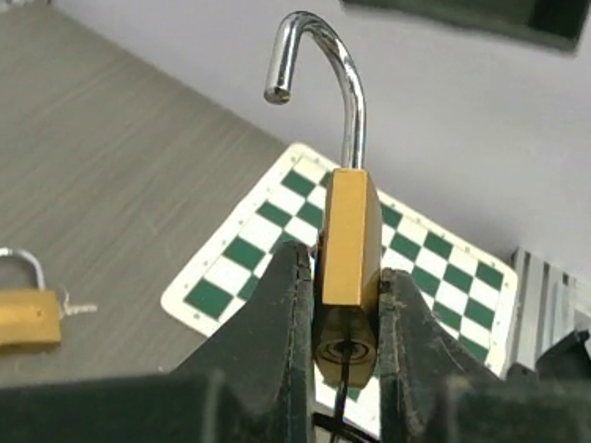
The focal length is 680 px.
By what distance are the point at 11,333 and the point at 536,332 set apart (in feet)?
1.847

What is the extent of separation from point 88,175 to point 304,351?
2.157 feet

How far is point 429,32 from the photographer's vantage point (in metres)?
0.781

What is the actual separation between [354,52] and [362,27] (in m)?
0.034

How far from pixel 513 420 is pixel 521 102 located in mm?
807

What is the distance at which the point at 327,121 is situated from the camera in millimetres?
887

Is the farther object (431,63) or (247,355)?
(431,63)

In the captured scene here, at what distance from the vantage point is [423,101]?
83.2 cm

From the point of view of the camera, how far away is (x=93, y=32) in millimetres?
894

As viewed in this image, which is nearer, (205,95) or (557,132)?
(557,132)

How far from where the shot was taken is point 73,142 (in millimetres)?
740

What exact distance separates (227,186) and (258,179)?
4.3 cm

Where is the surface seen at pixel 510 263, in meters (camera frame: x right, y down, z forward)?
(0.293, 0.057, 0.901)

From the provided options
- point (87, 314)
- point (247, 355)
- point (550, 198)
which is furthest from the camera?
point (550, 198)

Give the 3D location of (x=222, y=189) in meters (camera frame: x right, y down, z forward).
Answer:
(-0.079, -0.037, 0.776)

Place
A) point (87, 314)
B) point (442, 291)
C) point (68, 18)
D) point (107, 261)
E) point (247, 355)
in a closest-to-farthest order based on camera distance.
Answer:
point (247, 355), point (87, 314), point (107, 261), point (442, 291), point (68, 18)

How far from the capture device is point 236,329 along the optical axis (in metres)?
0.102

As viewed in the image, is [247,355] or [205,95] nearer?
[247,355]

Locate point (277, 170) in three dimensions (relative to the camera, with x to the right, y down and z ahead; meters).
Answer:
(-0.019, -0.063, 0.831)

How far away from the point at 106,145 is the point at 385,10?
0.641m

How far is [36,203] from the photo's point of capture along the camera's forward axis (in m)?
0.667

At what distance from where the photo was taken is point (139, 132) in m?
0.790

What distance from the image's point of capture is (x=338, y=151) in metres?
0.903
